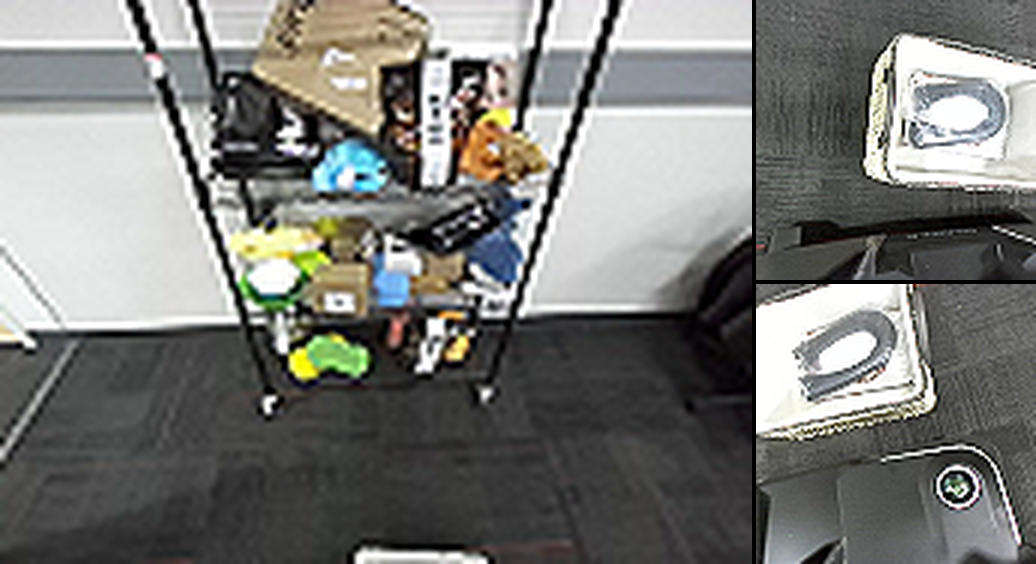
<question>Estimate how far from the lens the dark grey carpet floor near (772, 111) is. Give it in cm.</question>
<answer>Around 59.8 centimeters.</answer>
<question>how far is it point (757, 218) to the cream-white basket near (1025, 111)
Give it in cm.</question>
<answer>Around 66.7 centimeters.</answer>
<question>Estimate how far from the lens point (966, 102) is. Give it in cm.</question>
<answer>Around 66.1 centimeters.</answer>
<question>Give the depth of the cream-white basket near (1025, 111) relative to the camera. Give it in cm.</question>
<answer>Around 65.3 centimeters.</answer>
